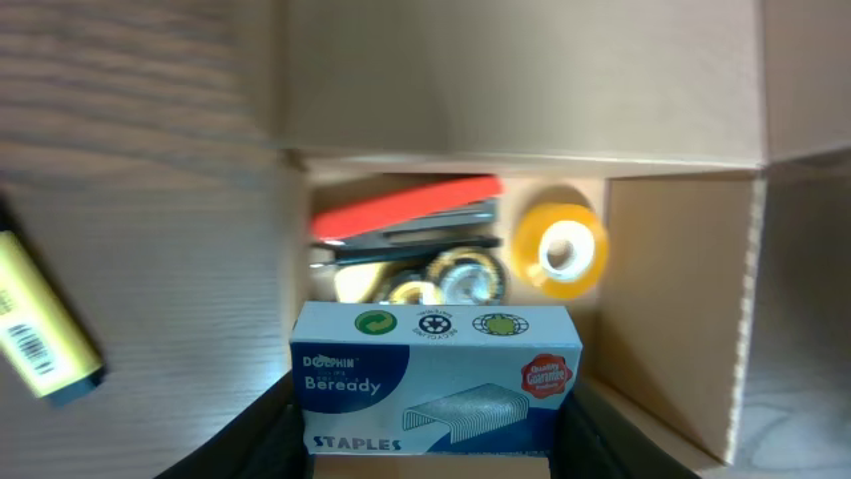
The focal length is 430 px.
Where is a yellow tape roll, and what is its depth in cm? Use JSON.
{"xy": [556, 225], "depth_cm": 24.9}
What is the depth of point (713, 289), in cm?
19.6
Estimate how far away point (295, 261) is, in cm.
23.3
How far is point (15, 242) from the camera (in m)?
0.196
